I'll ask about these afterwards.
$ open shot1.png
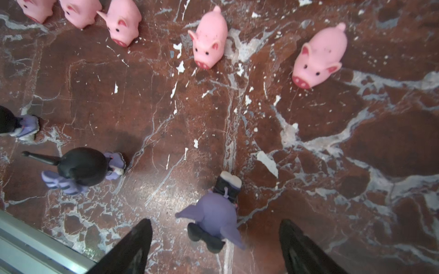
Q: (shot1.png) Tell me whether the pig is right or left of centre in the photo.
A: Right
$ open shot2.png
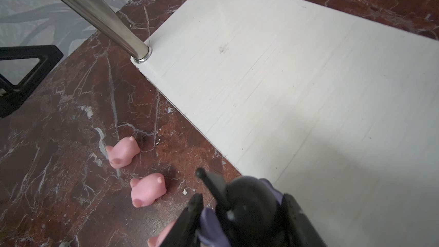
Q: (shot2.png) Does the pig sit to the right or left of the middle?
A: Left
